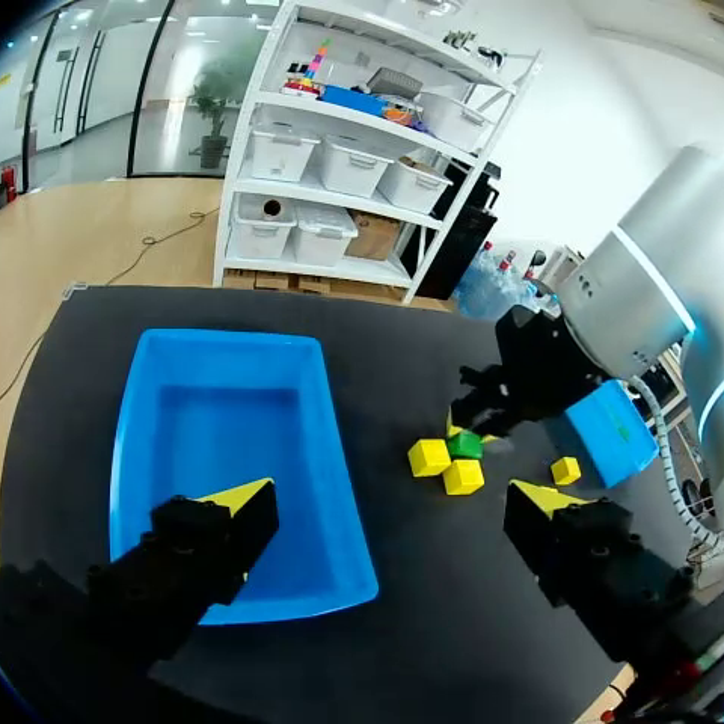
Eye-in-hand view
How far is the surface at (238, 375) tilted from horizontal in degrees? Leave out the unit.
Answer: 88
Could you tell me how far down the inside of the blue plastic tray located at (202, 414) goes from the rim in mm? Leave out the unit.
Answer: 72
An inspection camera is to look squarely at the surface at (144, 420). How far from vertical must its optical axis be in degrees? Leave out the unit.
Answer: 86
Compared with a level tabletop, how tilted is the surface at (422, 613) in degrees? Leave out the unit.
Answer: 0
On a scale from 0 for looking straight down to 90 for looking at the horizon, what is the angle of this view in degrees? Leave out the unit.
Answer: 46
